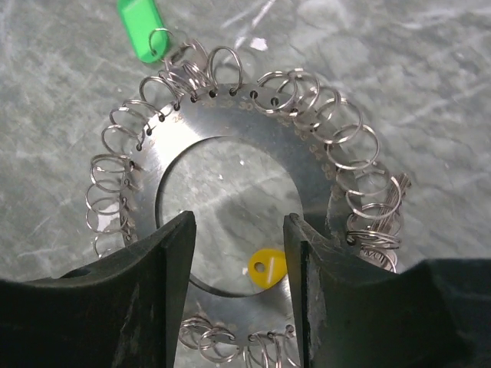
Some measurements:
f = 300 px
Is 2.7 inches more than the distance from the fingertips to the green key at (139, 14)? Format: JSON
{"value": false}
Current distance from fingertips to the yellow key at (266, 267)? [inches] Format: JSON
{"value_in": 1.2}
